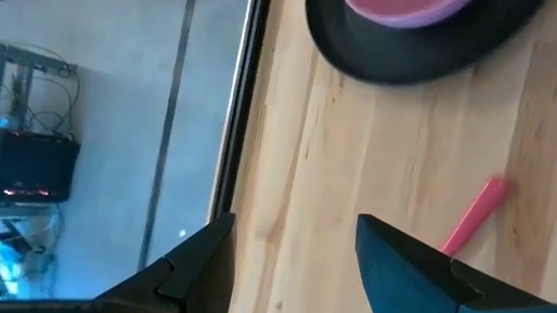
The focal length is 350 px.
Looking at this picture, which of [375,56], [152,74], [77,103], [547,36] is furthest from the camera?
[77,103]

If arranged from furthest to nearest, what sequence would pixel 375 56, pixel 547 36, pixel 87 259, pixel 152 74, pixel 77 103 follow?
pixel 77 103
pixel 87 259
pixel 152 74
pixel 375 56
pixel 547 36

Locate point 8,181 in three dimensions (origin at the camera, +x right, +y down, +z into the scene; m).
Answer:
(-1.821, 0.167, 2.290)

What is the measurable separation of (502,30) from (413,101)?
9.6 centimetres

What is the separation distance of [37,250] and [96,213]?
0.79m

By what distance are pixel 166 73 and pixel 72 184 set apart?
1266 mm

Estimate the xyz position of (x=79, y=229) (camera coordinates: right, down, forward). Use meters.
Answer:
(-1.439, 0.524, 2.468)

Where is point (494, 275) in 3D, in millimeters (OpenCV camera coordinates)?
(196, 108, 316)

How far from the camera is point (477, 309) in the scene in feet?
0.18

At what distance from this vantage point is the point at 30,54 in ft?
8.43

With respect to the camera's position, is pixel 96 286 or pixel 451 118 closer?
pixel 451 118

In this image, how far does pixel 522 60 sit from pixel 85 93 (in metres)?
2.83

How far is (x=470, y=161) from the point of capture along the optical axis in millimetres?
337

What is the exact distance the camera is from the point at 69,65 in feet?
9.06

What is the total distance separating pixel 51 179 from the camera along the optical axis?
247.4 cm

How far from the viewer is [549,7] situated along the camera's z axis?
316 millimetres

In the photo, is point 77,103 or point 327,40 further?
point 77,103

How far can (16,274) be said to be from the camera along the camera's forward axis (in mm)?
2673

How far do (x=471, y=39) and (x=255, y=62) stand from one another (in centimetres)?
27.0

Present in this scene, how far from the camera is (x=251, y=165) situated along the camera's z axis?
49.5cm

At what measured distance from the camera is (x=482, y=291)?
0.201 ft

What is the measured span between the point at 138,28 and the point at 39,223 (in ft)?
5.67
